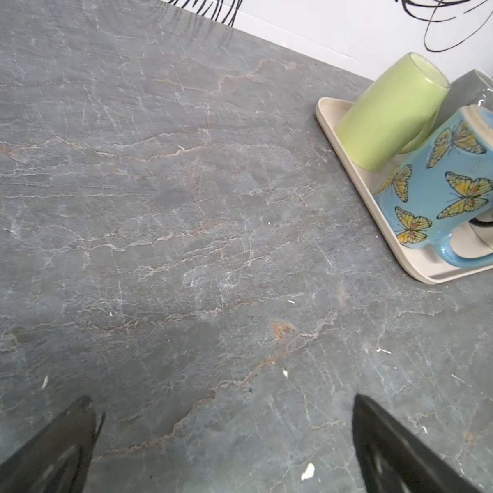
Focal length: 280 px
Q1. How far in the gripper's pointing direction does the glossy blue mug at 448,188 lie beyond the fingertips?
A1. 19.8 cm.

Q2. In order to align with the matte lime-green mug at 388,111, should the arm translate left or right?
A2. Right.

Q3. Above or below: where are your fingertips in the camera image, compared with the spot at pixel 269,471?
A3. Above.

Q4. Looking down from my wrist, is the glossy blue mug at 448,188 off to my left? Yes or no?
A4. No.

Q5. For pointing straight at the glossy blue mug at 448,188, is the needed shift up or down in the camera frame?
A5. Up.

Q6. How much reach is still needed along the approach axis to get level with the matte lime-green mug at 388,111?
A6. 28.0 cm.

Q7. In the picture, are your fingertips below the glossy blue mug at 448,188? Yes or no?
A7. Yes.

